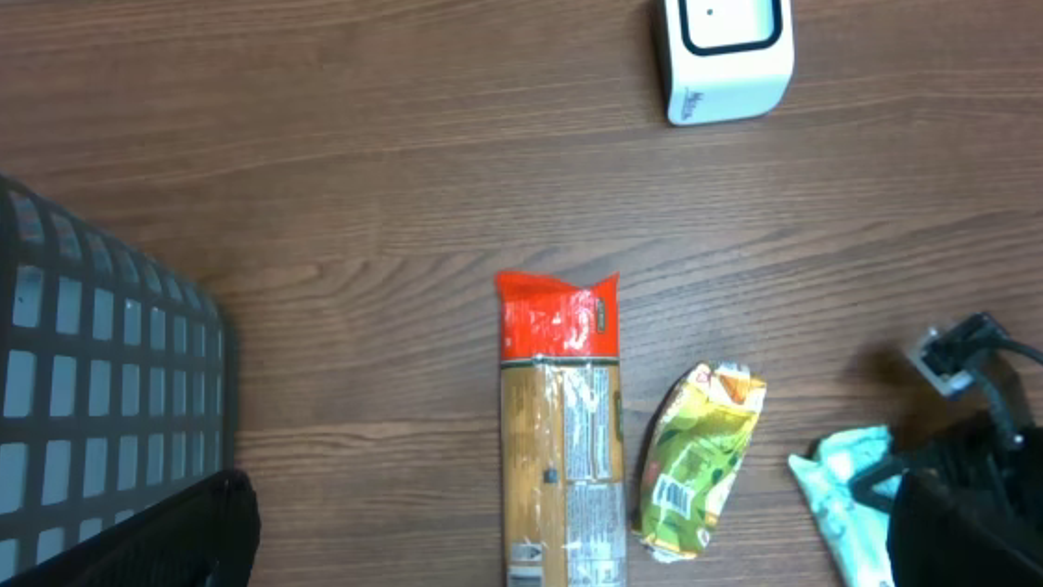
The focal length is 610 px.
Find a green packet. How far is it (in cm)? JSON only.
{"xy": [706, 422], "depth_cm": 40.3}
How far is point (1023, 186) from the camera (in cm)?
47.2
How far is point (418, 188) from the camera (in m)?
0.480
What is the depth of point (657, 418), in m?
0.417
